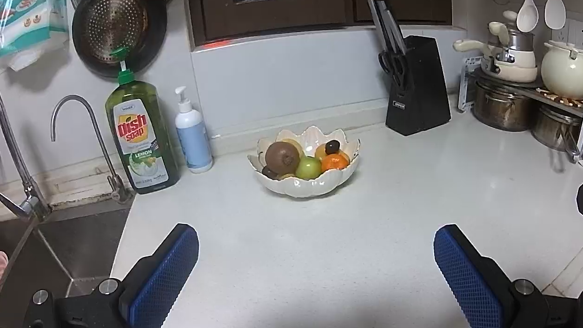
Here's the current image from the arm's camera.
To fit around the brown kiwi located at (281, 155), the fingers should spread 6cm.
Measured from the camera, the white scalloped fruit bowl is 44cm away.
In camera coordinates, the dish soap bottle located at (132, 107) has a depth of 45cm.
